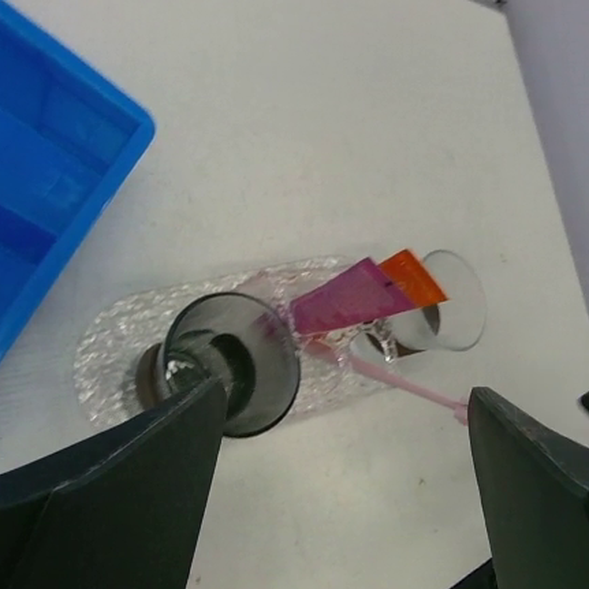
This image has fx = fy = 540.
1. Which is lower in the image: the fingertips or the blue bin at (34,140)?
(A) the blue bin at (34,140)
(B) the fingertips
B
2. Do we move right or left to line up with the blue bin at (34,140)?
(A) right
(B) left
B
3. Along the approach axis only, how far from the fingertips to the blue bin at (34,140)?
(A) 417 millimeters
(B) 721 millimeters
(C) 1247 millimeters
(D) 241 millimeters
D
